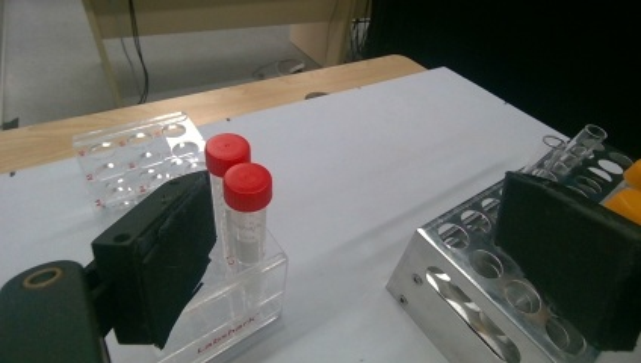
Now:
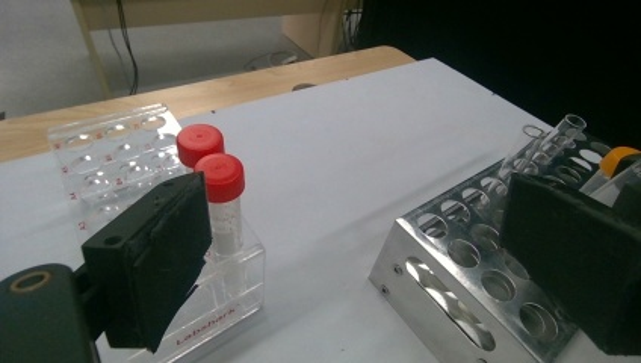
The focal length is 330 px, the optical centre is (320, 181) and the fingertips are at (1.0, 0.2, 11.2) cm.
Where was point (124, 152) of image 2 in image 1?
[146, 159]
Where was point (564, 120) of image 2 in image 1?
[584, 130]
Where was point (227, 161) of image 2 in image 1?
[255, 170]
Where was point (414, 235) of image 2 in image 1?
[436, 245]
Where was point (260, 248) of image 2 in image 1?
[283, 257]
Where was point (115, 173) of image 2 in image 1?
[134, 179]
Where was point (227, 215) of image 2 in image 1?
[252, 224]
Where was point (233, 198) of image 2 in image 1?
[261, 208]
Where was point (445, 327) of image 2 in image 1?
[466, 339]
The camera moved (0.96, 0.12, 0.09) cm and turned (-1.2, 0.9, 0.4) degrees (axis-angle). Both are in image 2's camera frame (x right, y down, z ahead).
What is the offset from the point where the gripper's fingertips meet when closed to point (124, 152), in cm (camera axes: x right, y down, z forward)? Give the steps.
In image 1: (146, 159)
Lens distortion: small
Corrected for the turn = (146, 159) rotated by (1.2, -0.9, -0.4) degrees = (139, 153)
Shift in x = 139 - 124 = 15 px
Pixels from centre = 139 - 320 = -181 px
Depth = (focal length * move right - pixels from centre * move ahead) / shift = (330 * 0.96 - (-181) * 0.09) / 15 = (316.8 - (-16.29)) / 15 = 333.09 / 15 = 22.2 cm
Right of the camera = (x - centre x) * depth / focal length = (124 - 320) * 22.2 / 330 = -13.2 cm
Down from the camera = (y - centre y) * depth / focal length = (152 - 181) * 22.2 / 330 = -2.0 cm
From the fingertips = (right, down, depth) - fingertips = (-13.2, -2.0, 22.2) - (1.0, 0.2, 11.2) = (-14.2, -2.2, 11.0) cm
If I closed now, would that point be between the fingertips? no
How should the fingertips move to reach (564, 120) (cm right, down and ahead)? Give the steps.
In image 1: (584, 130)
Lens distortion: small
Corrected for the turn = (584, 130) rotated by (1.2, -0.9, -0.4) degrees = (576, 122)
Shift in x = 576 - 564 = 12 px
Pixels from centre = 576 - 320 = 256 px
Depth = (focal length * move right - pixels from centre * move ahead) / shift = (330 * 0.96 - 256 * 0.09) / 12 = (316.8 - 23.04) / 12 = 293.76 / 12 = 24.5 cm
Right of the camera ~ 18.4 cm
Down from the camera ~ -4.6 cm
From the fingertips = (right, down, depth) - fingertips = (18.4, -4.6, 24.5) - (1.0, 0.2, 11.2) = (17.4, -4.8, 13.3) cm
If I closed now, would that point be between the fingertips? no
